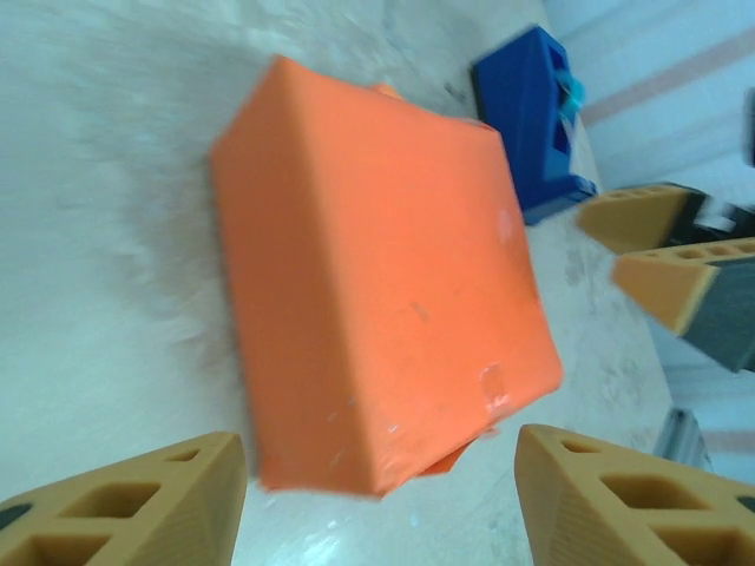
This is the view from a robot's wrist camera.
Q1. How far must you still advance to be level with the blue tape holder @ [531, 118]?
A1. approximately 32.6 cm

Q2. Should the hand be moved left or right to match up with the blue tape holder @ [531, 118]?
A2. right

